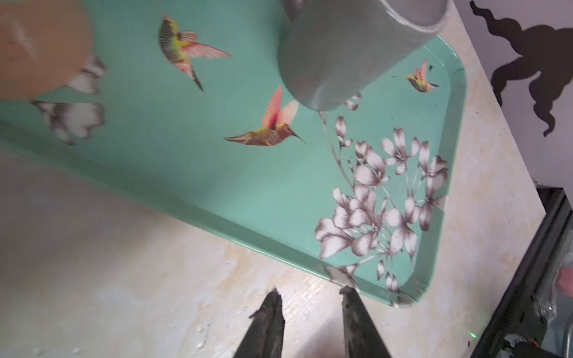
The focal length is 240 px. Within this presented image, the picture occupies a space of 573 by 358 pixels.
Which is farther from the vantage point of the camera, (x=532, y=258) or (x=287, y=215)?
(x=532, y=258)

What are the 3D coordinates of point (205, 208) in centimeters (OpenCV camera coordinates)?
(-5.9, 2.0, 18.7)

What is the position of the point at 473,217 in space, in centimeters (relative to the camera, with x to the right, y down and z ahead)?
(24.9, 4.8, 29.7)

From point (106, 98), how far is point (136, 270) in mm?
110

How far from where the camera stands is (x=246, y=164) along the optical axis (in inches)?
7.87

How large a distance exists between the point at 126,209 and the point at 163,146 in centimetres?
4.6

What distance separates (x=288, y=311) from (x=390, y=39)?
0.20 m

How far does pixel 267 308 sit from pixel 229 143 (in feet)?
0.44

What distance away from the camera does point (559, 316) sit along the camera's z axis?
327 mm

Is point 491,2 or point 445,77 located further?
point 491,2

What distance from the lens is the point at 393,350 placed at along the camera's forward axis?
0.772 ft

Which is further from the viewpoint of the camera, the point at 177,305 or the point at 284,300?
the point at 284,300

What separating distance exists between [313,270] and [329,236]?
0.114 feet

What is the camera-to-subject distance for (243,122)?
7.95 inches

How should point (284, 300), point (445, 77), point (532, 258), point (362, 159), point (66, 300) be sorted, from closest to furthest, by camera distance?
point (66, 300)
point (284, 300)
point (362, 159)
point (445, 77)
point (532, 258)

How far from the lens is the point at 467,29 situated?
391 mm

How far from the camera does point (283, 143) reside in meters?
0.21

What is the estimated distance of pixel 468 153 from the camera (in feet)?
1.01

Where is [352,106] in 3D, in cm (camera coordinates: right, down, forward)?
(7.0, -7.1, 24.1)

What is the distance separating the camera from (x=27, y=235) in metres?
0.16

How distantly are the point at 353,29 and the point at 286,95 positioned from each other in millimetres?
91

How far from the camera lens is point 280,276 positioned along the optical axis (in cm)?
20.5

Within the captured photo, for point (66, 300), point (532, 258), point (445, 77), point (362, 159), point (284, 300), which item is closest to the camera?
point (66, 300)
